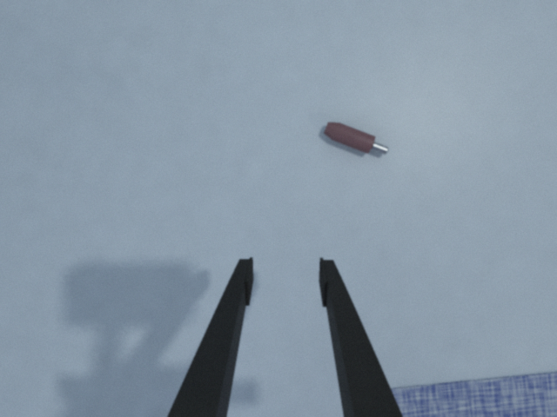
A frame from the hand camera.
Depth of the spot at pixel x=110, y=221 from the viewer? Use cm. The spot at pixel x=110, y=221 sits about 24.4 centimeters away.
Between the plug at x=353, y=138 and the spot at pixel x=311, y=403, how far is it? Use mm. I get 182 millimeters.
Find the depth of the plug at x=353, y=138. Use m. The camera is 0.221 meters from the plug at x=353, y=138.
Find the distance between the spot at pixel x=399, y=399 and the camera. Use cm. About 23.8 centimeters.
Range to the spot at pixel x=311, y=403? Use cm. 24.3 centimeters.
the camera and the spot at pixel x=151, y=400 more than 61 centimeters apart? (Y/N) N
